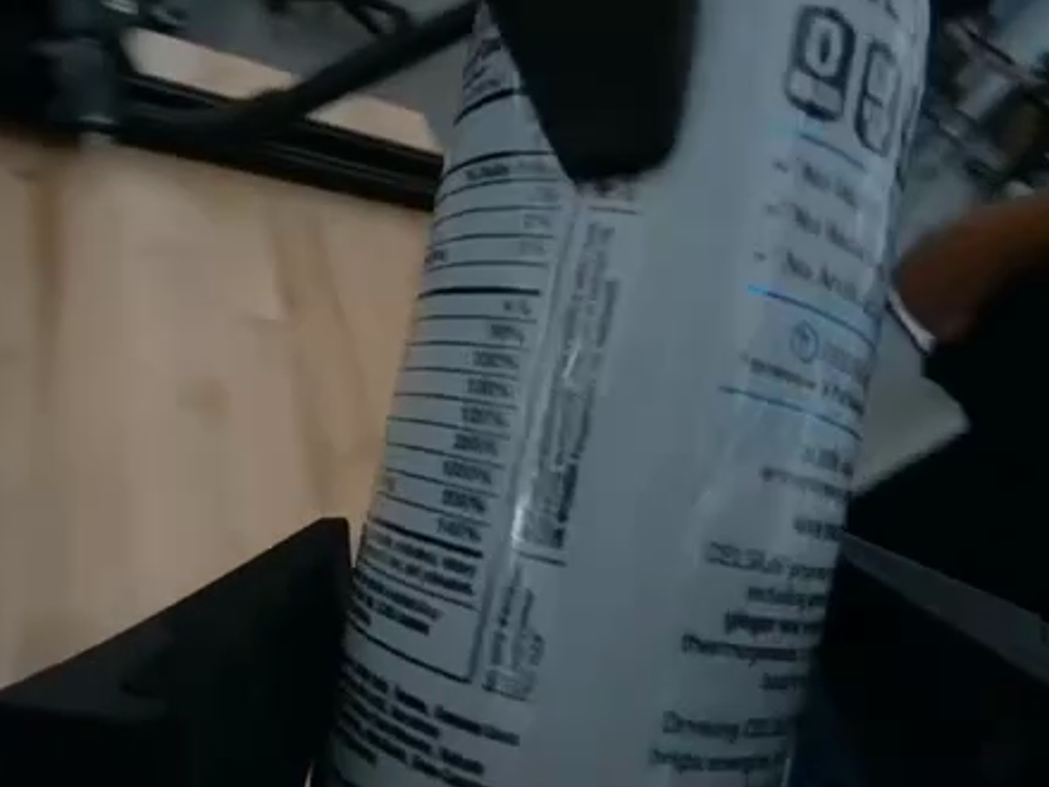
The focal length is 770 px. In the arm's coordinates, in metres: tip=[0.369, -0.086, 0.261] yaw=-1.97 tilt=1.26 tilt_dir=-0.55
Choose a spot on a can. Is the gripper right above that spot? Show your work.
Can: pixel (597, 559)
Spot straight below the gripper: (596, 567)
Offset right in the image: about -0.014 m
Offset up in the image: about -0.022 m
Image right, in the arm's axes = (cos(yaw), sin(yaw)) = (cos(-1.97), sin(-1.97)) = (-0.389, -0.921)
Image up, in the arm's axes = (-sin(yaw), cos(yaw)) = (0.921, -0.389)
Move = offset right * image right + offset up * image up = -0.014 * (-0.389, -0.921) + (-0.022) * (0.921, -0.389) = (-0.015, 0.021) m
Goal = tip + move = (0.369, -0.086) + (-0.015, 0.021) = (0.354, -0.065) m
Length of the move = sqrt((-0.015)^2 + 0.021^2) = 0.026 m
Lined up (within 0.02 m)? 0.026 >= 0.02, so no
